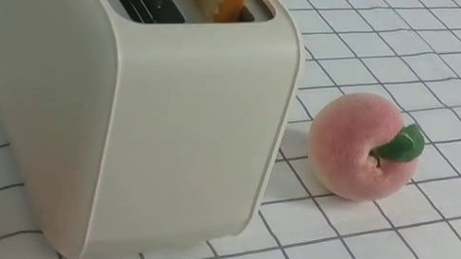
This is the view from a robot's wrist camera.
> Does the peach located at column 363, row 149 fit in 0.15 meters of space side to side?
yes
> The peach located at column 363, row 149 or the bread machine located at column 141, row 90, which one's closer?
the bread machine
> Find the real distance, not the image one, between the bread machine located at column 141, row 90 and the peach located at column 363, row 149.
21.5 centimeters
